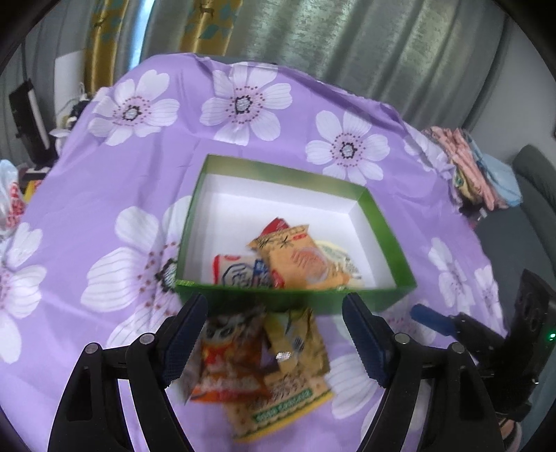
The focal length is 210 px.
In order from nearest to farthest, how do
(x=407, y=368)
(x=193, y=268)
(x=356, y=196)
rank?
(x=407, y=368) → (x=193, y=268) → (x=356, y=196)

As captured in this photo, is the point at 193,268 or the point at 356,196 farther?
the point at 356,196

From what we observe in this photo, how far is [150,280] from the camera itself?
202 mm

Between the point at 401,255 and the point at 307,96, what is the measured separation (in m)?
0.43

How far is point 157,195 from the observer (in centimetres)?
28.1

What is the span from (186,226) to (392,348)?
18.3 cm

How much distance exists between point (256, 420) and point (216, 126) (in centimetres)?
55.6

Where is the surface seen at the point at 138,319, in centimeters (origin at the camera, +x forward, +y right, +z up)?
(17.2, -13.9, -8.3)

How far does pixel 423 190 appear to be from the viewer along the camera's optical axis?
515 millimetres

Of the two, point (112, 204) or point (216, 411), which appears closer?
point (216, 411)

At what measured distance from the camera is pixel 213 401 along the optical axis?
0.455 ft

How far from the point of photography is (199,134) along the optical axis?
459 mm

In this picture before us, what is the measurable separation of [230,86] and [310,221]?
363 millimetres

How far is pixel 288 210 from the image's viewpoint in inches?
13.68

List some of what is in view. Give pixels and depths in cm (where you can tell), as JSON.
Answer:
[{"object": "green band", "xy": [283, 405]}, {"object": "tan packet", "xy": [306, 257], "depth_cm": 21.9}, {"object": "green box", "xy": [379, 223], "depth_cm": 30.5}, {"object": "purple flowered cloth", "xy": [104, 181], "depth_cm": 26.1}]

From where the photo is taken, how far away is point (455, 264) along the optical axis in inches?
17.46

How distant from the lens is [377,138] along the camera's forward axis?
500 millimetres

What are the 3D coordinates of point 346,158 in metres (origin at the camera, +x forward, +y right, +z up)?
(0.522, 0.189, 0.210)
